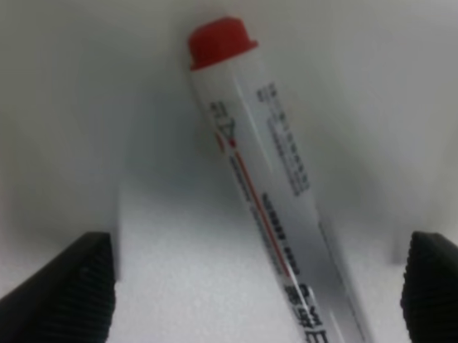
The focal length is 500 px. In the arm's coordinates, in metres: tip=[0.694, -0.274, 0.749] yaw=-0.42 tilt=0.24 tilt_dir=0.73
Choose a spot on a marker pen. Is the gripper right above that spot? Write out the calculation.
Marker pen: at (264, 170)
Where the gripper would land: (265, 275)
Offset right in the picture ≈ -0.001 m
Offset up in the picture ≈ 0.027 m
Picture right, in the arm's axes = (cos(yaw), sin(yaw)) = (cos(-0.42), sin(-0.42)) = (0.913, -0.408)
Picture up, in the arm's axes = (-sin(yaw), cos(yaw)) = (0.408, 0.913)
Move = offset right · picture right + offset up · picture up = -0.001 · (0.913, -0.408) + 0.027 · (0.408, 0.913) = (0.010, 0.025) m
Target = tip + move = (0.694, -0.274) + (0.010, 0.025) = (0.704, -0.249) m
Distance to move = √(0.010² + 0.025²) = 0.027 m
Lined up (within 0.02 m)? 0.027 ≥ 0.02, so no
